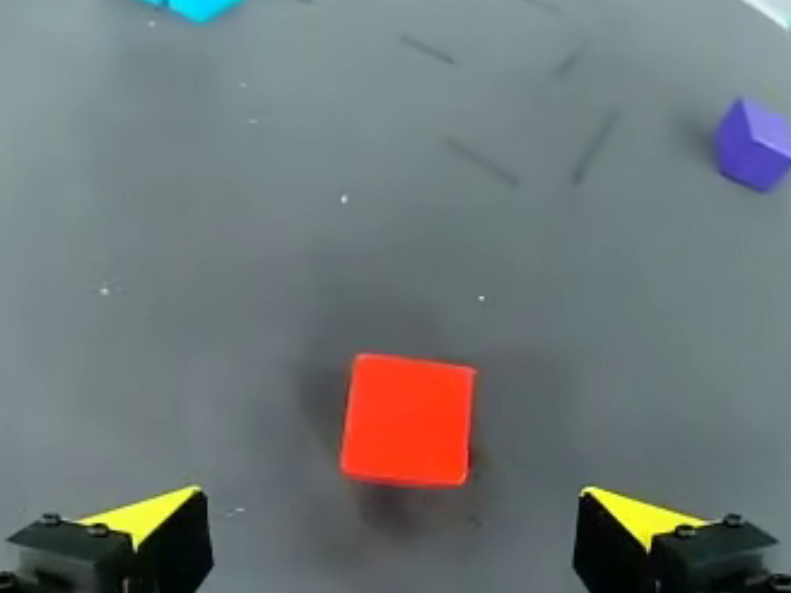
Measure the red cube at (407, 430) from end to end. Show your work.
Actual size ≈ 3.1 cm
Opposite edges: (401, 486), (415, 359)
Size in pixels = √((415 - 401)² + (486 - 359)²) = 128 px
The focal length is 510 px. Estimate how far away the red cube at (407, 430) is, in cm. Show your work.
Depth = focal length × actual size / size in pixels = 510 × 3.1 / 128 = 12.4 cm
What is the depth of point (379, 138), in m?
0.191
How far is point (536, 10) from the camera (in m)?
0.238
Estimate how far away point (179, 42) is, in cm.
21.1
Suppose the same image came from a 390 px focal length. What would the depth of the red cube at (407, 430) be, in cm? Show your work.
Depth = focal length × actual size / size in pixels = 390 × 3.1 / 128 = 9.4 cm
